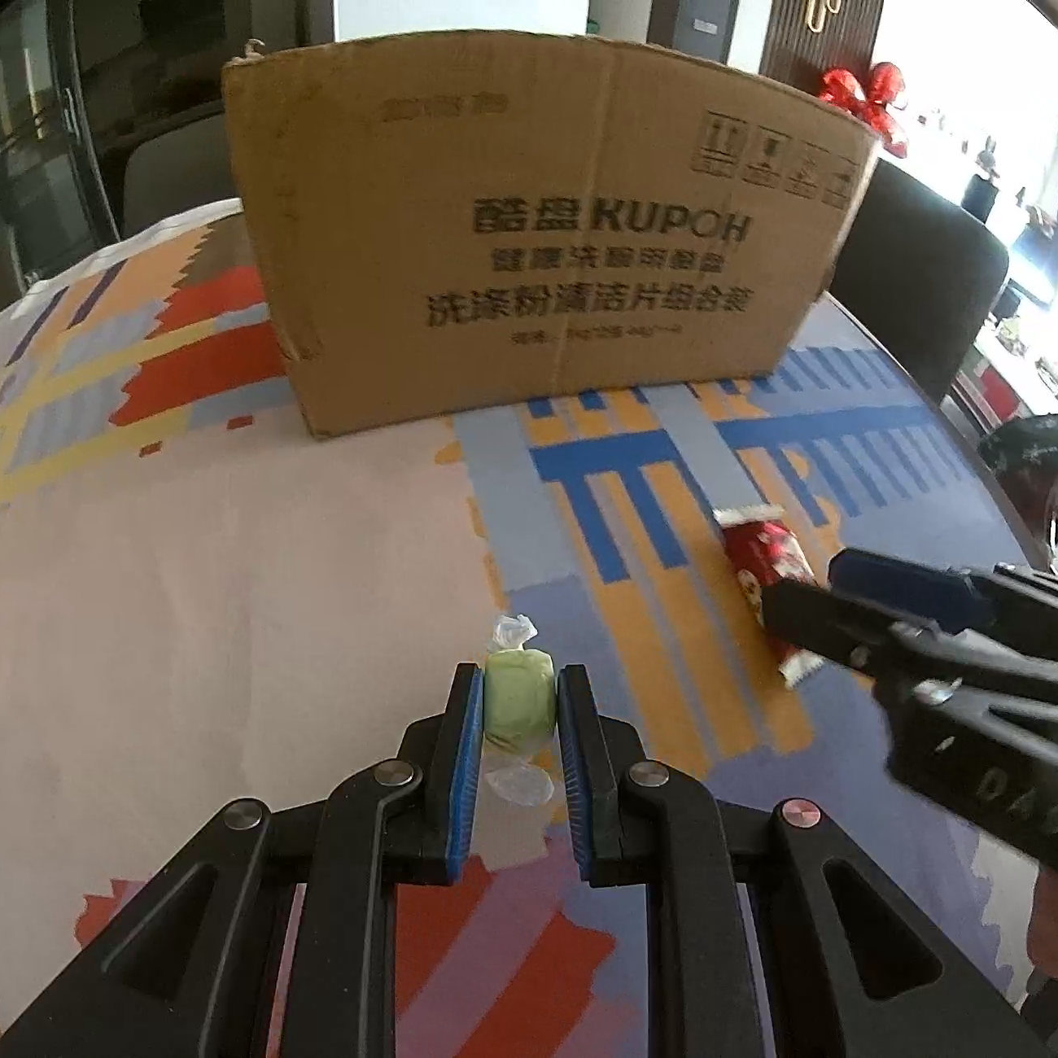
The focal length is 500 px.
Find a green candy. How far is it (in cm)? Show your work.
Position in the image: (518, 677)
Opposite edges: (520, 649), (520, 755)
Apparent span = 755 − 649 = 106 px
True span ≈ 2.6 cm
Depth = focal length × true span / apparent span = 500 × 2.6 / 106 = 12.3 cm
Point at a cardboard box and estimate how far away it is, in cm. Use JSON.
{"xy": [478, 218], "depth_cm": 12.5}
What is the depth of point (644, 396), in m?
0.215
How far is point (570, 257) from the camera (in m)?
0.146
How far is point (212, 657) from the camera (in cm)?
14.2
